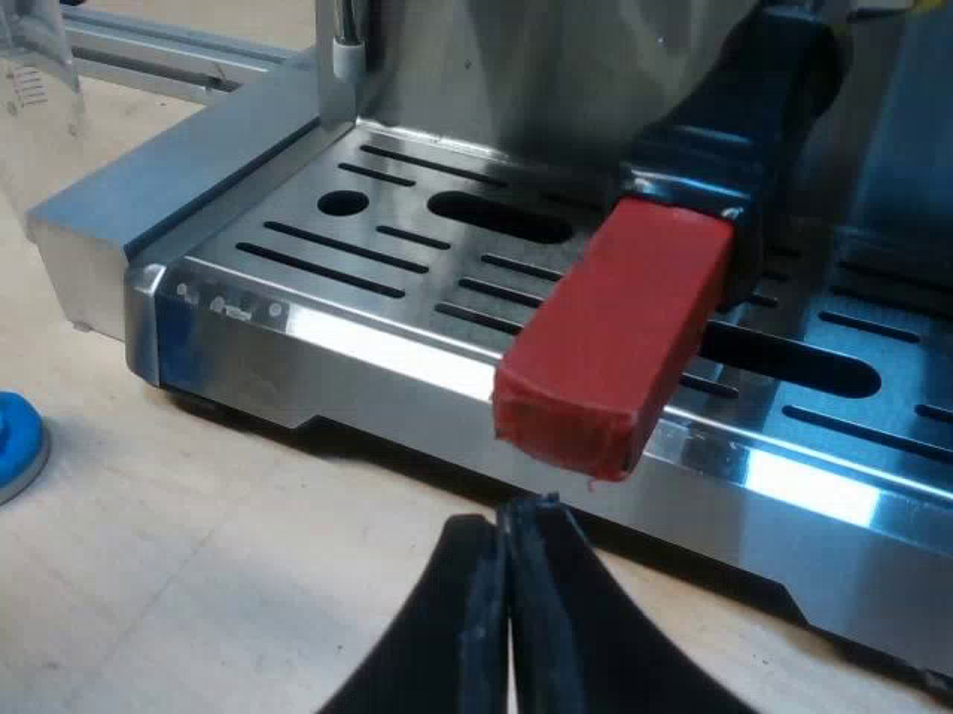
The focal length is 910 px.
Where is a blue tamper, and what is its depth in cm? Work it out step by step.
Location: (15, 446)
Edge pixels: (24, 399), (24, 488)
Size in pixels = 488 - 399 = 89 px
Physical size ≈ 3.1 cm
Depth = focal length · physical size / size in pixels = 910 · 3.1 / 89 = 31.7 cm
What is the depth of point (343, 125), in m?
0.385
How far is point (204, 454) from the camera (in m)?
0.320
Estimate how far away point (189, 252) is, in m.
0.314
